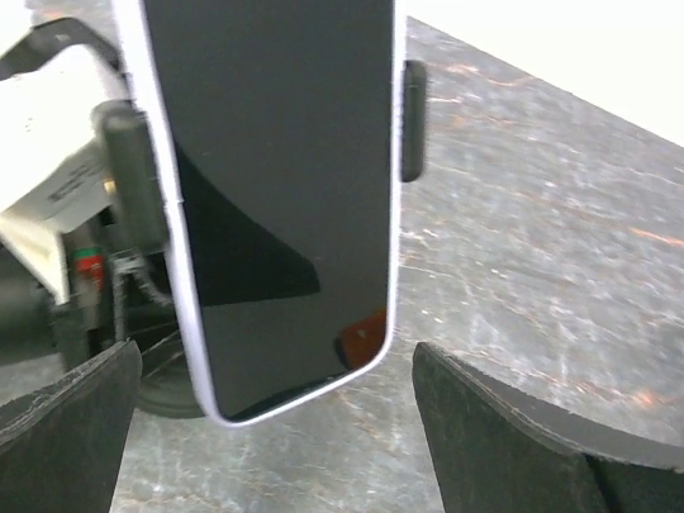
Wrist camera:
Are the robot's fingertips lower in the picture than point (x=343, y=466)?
No.
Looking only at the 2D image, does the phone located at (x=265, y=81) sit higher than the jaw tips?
Yes.
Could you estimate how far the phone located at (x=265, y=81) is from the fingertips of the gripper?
Approximately 7.6 cm.
